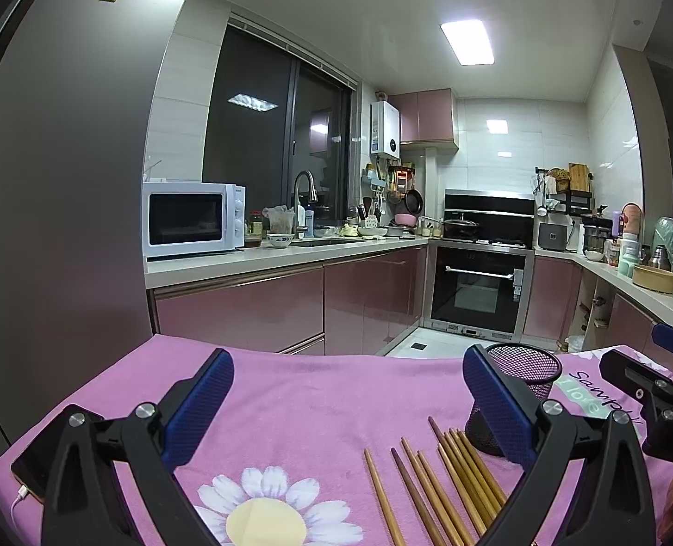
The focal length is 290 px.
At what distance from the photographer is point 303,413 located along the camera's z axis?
11.74 inches

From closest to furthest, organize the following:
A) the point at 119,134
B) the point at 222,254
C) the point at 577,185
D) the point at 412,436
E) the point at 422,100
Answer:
the point at 412,436
the point at 119,134
the point at 222,254
the point at 577,185
the point at 422,100

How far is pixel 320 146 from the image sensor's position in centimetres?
211.8

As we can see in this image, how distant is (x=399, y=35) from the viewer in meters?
1.474

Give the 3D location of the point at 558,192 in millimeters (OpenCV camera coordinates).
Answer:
(1984, -721, 1913)

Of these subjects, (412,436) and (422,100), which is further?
(422,100)

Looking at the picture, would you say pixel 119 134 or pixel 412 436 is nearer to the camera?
pixel 412 436

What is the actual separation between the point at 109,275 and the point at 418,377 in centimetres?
61.1

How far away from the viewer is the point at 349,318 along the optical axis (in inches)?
56.26

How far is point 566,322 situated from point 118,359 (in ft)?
8.143

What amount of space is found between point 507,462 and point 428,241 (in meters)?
2.224

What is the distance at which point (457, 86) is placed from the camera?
2.127 meters

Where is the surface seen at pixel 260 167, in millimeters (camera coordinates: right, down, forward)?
(-470, -647, 1636)

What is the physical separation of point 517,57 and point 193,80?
88.48 inches

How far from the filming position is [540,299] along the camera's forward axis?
5.825ft

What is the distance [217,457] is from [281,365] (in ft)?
0.636

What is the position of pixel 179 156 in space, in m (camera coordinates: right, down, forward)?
(-0.740, -0.539, 1.110)

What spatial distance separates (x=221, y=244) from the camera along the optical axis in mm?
973

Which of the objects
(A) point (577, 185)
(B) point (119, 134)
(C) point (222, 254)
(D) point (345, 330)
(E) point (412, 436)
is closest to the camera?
(E) point (412, 436)

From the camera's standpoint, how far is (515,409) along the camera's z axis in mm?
65

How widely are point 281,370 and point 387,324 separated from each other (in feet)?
4.989

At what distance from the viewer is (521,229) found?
83.52 inches
